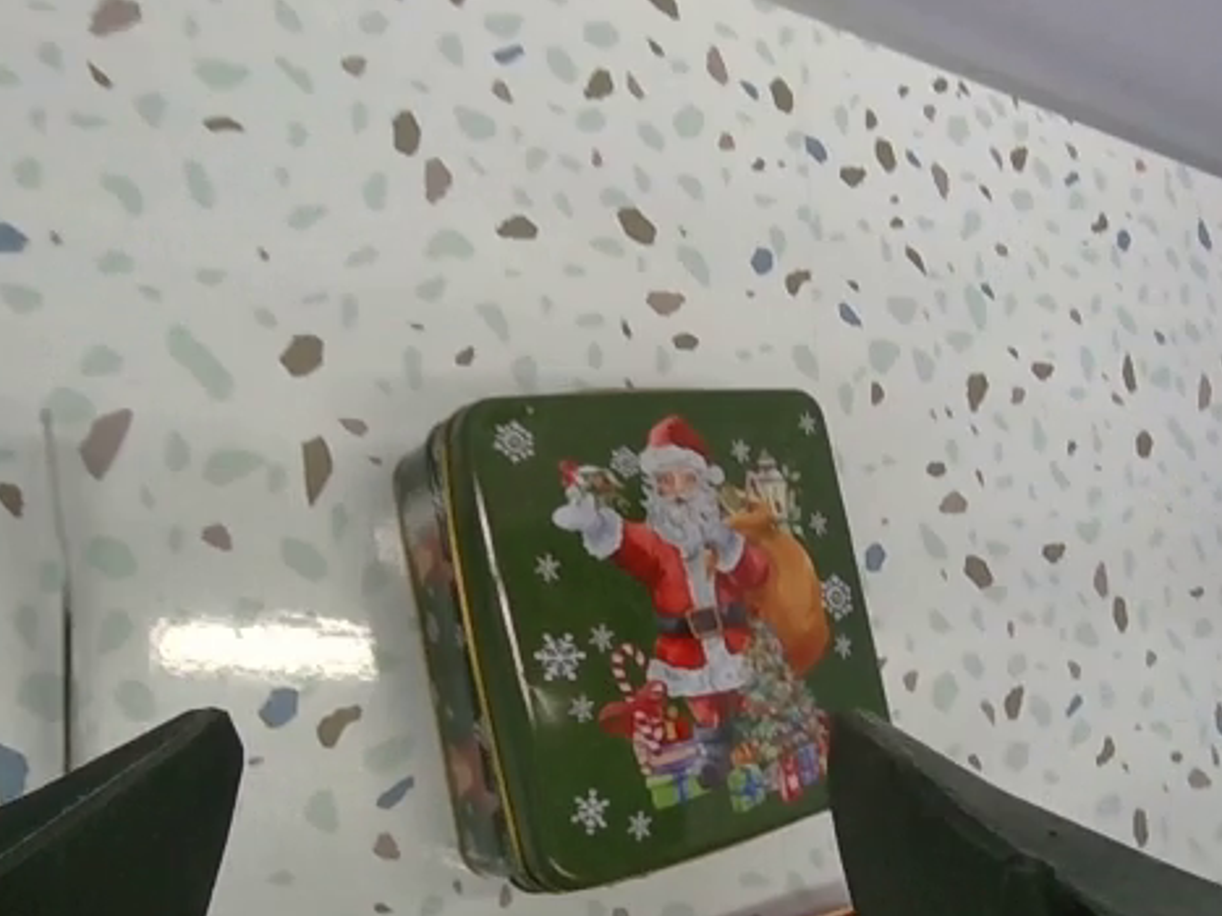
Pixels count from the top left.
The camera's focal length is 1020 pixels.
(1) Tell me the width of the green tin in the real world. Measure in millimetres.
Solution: 176
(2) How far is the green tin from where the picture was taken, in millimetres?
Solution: 363
